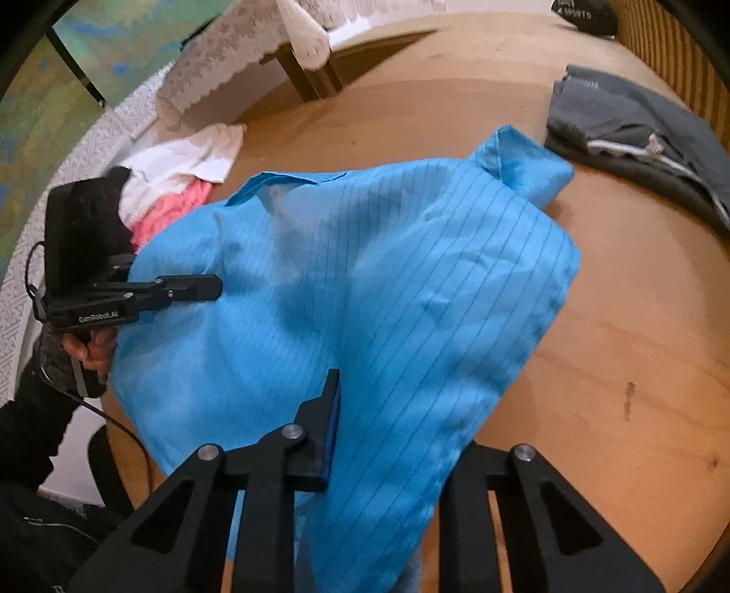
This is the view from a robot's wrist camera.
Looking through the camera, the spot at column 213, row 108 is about 73.7 cm away.
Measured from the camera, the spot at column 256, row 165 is 39.4 cm away.
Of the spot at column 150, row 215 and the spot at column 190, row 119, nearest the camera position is the spot at column 150, row 215.
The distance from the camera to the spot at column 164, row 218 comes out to 36.4 cm.
